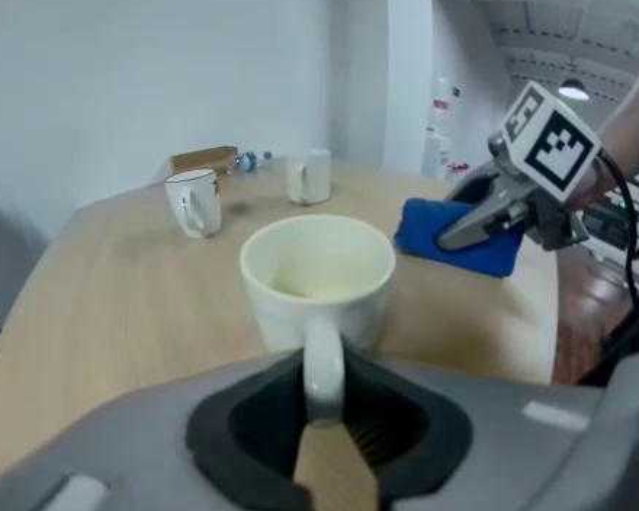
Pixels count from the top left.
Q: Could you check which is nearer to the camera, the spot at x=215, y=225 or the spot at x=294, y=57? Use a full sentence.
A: Of the spot at x=215, y=225 and the spot at x=294, y=57, nearest the camera position is the spot at x=215, y=225.
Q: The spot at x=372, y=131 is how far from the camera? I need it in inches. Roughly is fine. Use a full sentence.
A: The camera is separated from the spot at x=372, y=131 by 40 inches.
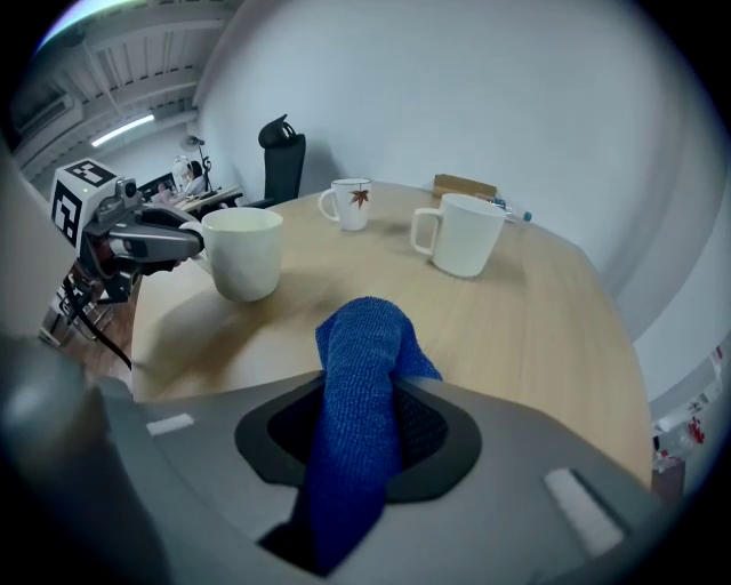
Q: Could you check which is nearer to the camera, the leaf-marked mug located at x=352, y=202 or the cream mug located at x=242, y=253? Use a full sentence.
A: Of the leaf-marked mug located at x=352, y=202 and the cream mug located at x=242, y=253, nearest the camera position is the cream mug.
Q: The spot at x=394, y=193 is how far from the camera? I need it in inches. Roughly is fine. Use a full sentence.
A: The camera is separated from the spot at x=394, y=193 by 23 inches.
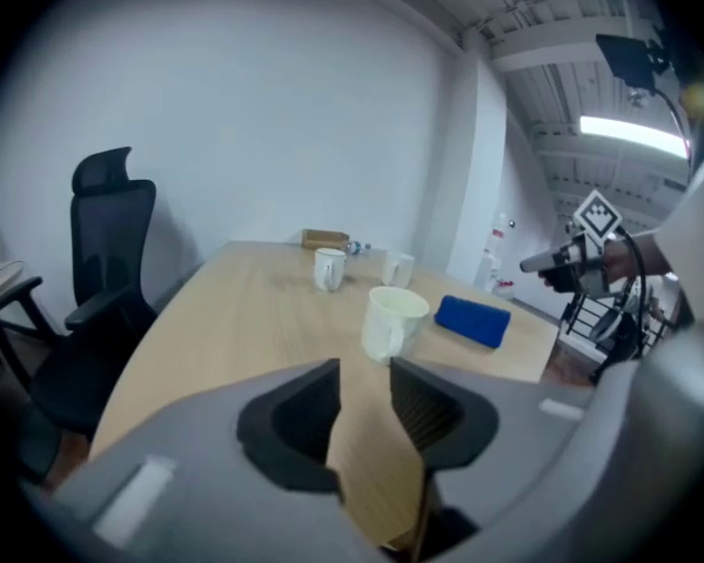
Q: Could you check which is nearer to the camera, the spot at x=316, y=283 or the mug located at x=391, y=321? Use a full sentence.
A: Of the spot at x=316, y=283 and the mug located at x=391, y=321, nearest the camera position is the mug located at x=391, y=321.
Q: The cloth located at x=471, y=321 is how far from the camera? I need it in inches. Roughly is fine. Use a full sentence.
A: The camera is separated from the cloth located at x=471, y=321 by 12 inches.
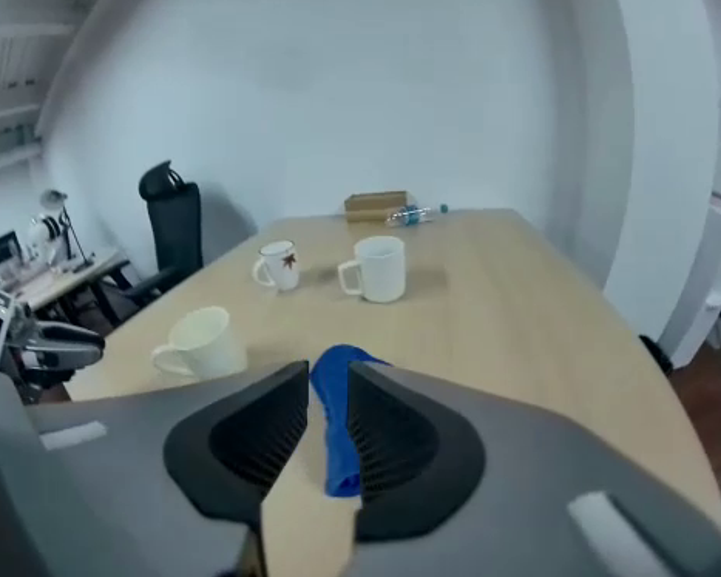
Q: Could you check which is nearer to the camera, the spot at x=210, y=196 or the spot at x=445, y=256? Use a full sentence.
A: Of the spot at x=210, y=196 and the spot at x=445, y=256, nearest the camera position is the spot at x=445, y=256.
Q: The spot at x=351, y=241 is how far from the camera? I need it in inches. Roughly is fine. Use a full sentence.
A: The camera is separated from the spot at x=351, y=241 by 27 inches.
